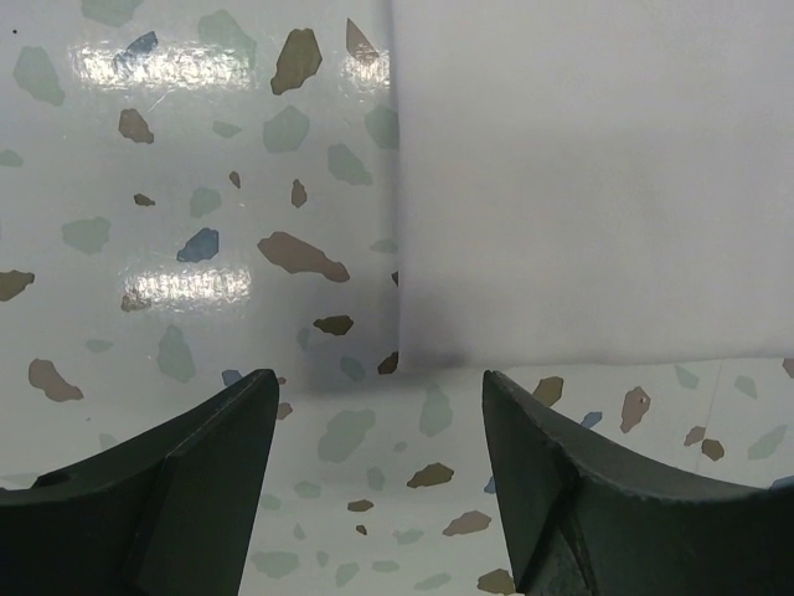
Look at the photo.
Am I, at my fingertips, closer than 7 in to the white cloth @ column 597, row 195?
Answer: Yes.
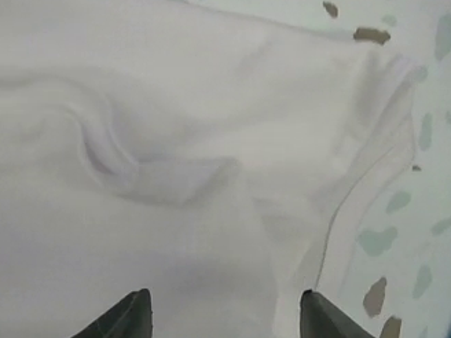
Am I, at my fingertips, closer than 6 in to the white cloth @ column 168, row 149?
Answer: Yes.
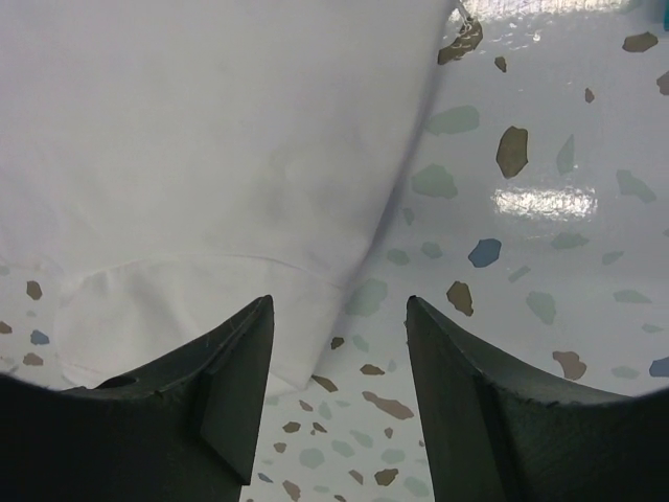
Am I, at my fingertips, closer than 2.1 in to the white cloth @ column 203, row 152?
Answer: No.
